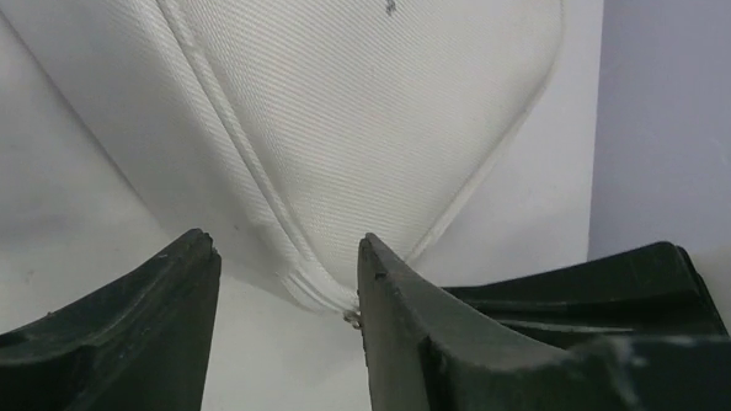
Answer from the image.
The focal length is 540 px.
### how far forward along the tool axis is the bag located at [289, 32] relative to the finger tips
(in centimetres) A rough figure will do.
That'd be 7cm.

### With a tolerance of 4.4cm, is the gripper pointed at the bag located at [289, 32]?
Yes.

